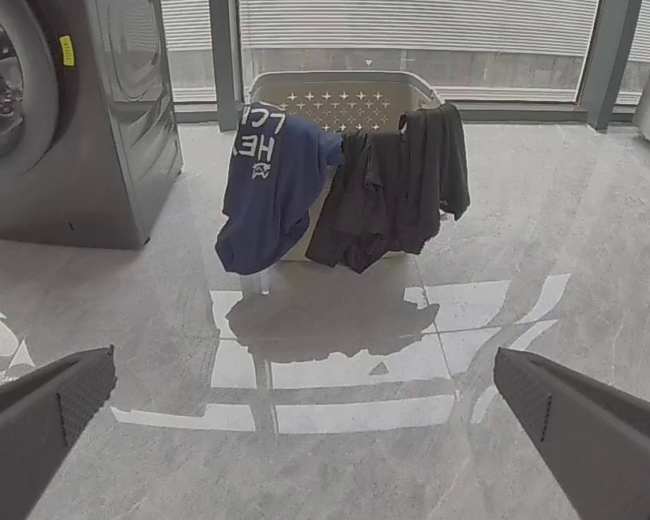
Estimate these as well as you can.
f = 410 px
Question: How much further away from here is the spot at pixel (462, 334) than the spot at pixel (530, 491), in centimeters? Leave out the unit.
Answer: 21.4

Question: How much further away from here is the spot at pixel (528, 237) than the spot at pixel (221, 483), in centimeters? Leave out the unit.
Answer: 41.7

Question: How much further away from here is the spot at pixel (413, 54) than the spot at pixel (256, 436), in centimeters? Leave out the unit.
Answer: 74.4

